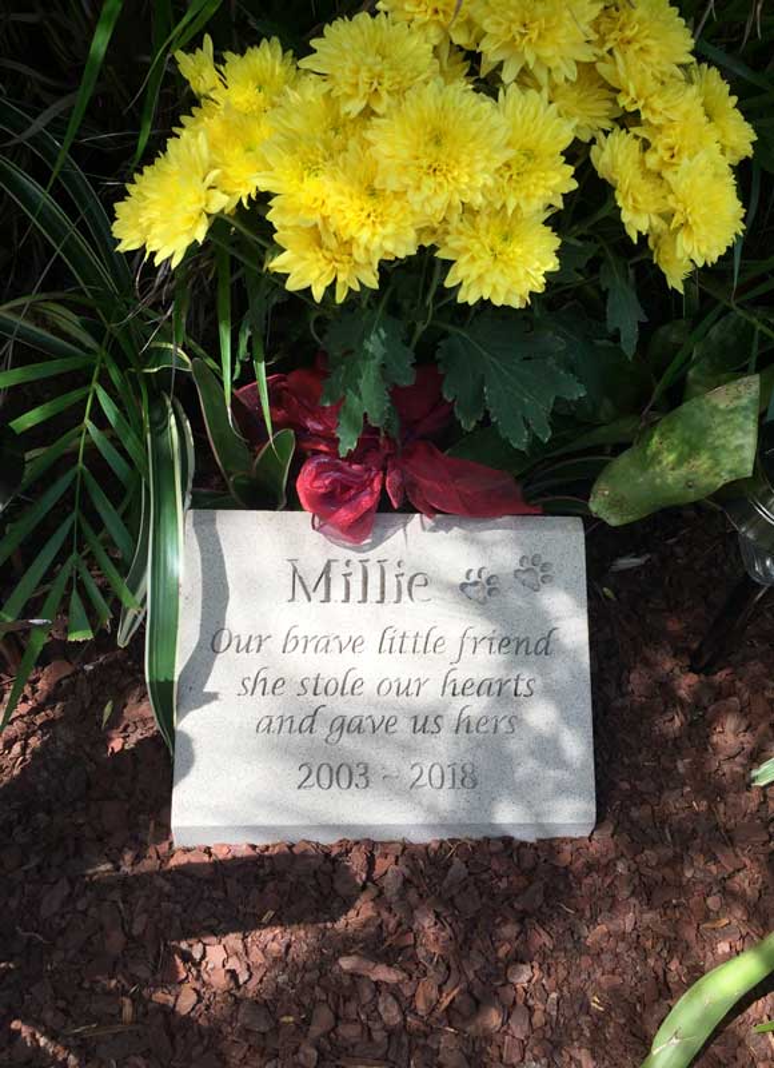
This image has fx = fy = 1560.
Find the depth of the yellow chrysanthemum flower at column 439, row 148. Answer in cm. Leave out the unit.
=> 85.8
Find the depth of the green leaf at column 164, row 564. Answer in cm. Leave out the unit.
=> 102.7
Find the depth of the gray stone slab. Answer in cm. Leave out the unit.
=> 106.7
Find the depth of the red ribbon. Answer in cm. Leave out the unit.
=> 107.9
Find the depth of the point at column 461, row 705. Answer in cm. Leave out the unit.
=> 106.9
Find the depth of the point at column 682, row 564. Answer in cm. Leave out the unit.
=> 120.4
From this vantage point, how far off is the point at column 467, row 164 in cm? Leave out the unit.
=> 85.6
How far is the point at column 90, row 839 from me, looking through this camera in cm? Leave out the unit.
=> 107.4
